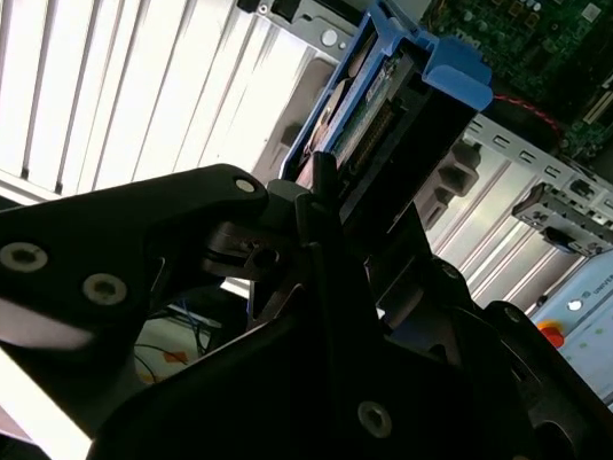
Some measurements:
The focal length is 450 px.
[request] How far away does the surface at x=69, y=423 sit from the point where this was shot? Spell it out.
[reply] Six centimetres
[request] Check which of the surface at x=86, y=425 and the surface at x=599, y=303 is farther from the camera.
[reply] The surface at x=599, y=303
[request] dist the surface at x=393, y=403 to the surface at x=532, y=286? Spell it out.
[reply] Fifty-six centimetres
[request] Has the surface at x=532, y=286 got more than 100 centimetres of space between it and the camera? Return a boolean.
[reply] False
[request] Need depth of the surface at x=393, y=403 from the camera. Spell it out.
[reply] Seven centimetres
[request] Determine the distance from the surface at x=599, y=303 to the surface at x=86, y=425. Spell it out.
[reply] Fifty-nine centimetres
